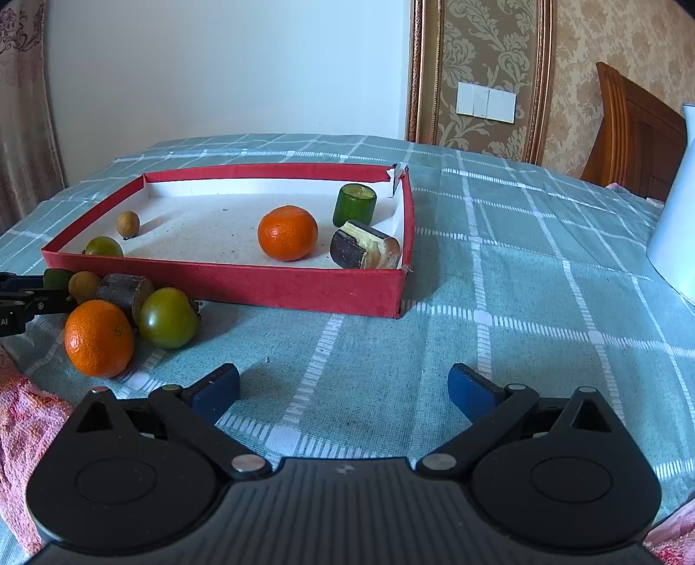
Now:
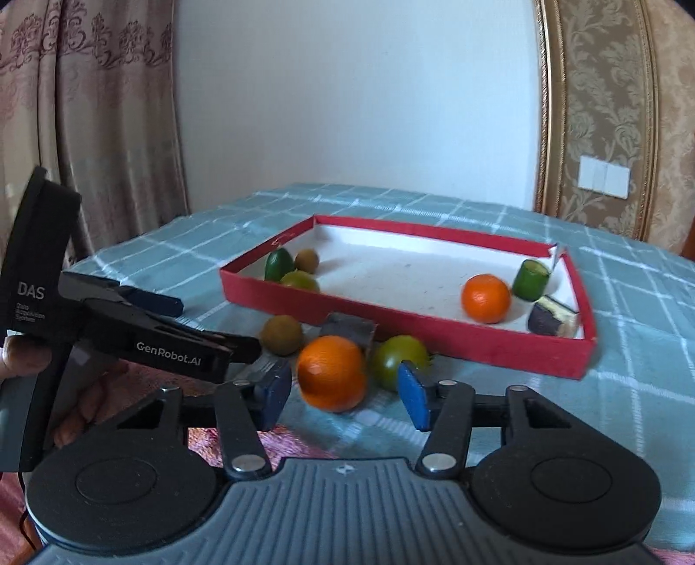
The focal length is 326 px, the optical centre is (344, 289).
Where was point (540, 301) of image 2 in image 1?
[343, 227]
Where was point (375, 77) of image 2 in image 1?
[237, 24]
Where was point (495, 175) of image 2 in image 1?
[365, 108]
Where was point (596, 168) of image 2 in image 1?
[477, 94]
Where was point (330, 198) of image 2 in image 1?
[182, 153]
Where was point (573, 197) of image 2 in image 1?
[450, 124]
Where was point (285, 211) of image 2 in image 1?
[134, 174]
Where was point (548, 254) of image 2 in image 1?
[388, 177]
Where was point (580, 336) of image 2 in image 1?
[400, 264]
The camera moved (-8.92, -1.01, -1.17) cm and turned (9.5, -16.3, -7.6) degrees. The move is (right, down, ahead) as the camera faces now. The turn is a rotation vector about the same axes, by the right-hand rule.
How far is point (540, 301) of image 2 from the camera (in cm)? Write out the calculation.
Same point in image 1: (343, 227)
Lens distortion: too large to triangulate
Depth by eye: about 21.9 cm
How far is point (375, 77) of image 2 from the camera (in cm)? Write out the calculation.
Same point in image 1: (237, 24)
Lens distortion: too large to triangulate
Depth by eye: about 79.9 cm
